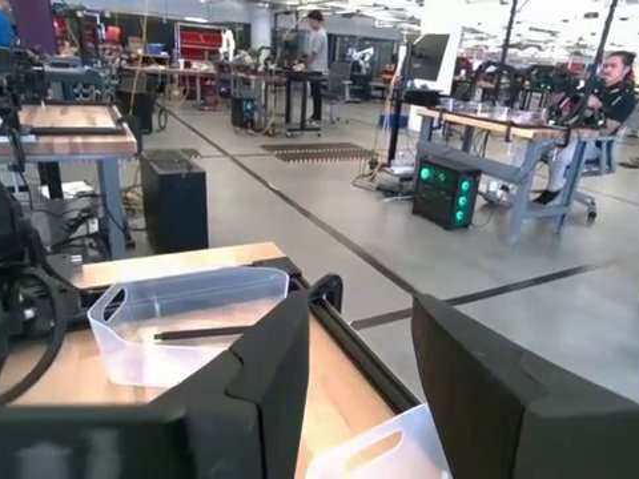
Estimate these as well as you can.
In the real scene, point x=442, y=166 and the dark stick at x=203, y=334 are separated by 3.05 metres, point to point.
From where the picture was taken, point x=244, y=137 is about 5.55 metres away.
Of the dark stick at x=203, y=334 and point x=144, y=240, the camera is farther from point x=144, y=240.
A straight line from point x=330, y=111 to point x=244, y=137 would be 1.23 metres long.
As the crow flies, point x=410, y=76 to point x=581, y=159 is 1.50 metres.
The distance from the camera to point x=330, y=111 comes out to 5.84 metres.
